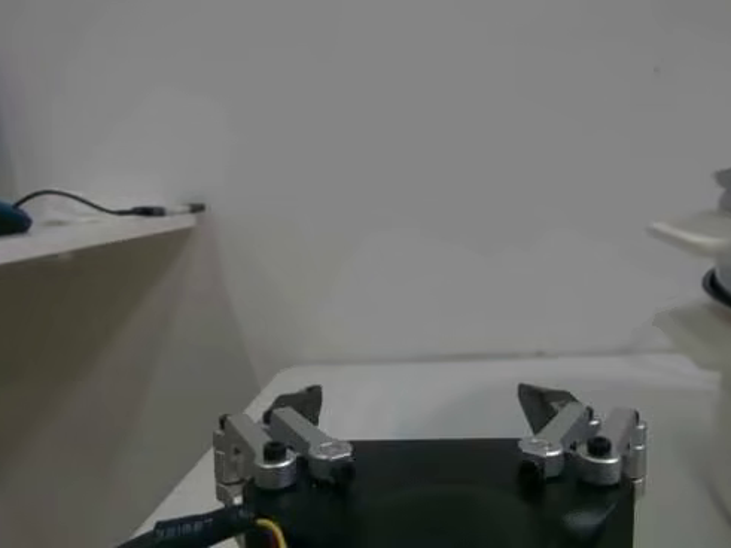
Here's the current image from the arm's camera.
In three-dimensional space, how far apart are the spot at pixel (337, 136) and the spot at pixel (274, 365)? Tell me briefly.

Approximately 31.2 cm.

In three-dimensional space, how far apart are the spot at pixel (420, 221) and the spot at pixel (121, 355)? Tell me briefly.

Approximately 46.4 cm.

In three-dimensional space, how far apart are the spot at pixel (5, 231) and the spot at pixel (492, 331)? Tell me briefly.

Approximately 51.0 cm.

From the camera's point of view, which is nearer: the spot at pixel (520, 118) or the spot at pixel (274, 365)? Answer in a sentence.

The spot at pixel (520, 118) is the nearer one.

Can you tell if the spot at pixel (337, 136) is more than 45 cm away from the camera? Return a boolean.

true

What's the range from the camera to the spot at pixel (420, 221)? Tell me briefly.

Approximately 59.5 cm.

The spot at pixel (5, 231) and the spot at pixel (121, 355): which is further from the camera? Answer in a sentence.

It's the spot at pixel (121, 355).

